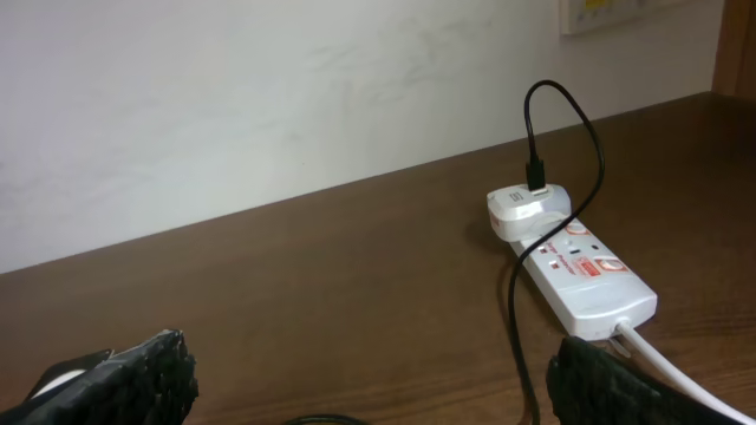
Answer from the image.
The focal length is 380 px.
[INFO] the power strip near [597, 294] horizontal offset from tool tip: 162 millimeters right
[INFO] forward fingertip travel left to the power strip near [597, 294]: 158 millimeters
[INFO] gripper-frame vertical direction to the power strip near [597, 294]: down
